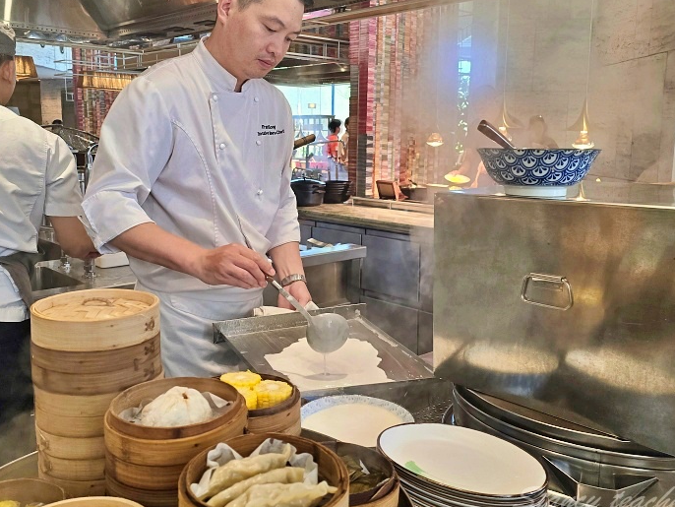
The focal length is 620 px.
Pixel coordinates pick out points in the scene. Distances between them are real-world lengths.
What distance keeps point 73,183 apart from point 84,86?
496 cm

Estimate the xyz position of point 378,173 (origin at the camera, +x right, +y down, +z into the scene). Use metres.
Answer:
(0.47, -0.94, 7.26)

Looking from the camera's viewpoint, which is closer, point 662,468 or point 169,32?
point 662,468

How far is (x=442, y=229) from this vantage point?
121 centimetres

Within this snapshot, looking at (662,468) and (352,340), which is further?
(352,340)

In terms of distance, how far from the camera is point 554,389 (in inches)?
42.8

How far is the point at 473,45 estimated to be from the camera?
24.3 feet

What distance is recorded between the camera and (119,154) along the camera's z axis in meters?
1.82

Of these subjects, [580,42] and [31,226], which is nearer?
[31,226]

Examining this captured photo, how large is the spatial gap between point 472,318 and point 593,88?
5146 millimetres

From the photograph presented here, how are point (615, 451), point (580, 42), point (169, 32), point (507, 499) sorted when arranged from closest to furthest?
1. point (507, 499)
2. point (615, 451)
3. point (169, 32)
4. point (580, 42)

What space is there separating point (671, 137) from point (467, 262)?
4154 millimetres

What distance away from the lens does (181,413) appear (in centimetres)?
71

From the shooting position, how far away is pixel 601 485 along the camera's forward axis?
991 mm

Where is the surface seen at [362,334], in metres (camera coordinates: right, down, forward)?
(0.08, 0.25, 1.94)

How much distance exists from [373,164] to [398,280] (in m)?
2.23

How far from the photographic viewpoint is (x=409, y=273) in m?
5.28

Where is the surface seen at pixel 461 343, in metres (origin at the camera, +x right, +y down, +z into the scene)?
(0.24, 0.17, 1.20)

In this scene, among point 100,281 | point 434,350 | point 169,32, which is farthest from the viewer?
point 169,32

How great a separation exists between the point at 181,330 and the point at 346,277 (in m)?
3.14

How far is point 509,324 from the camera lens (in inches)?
44.4

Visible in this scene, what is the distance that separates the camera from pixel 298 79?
1000 cm

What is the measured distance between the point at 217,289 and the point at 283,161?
55 centimetres
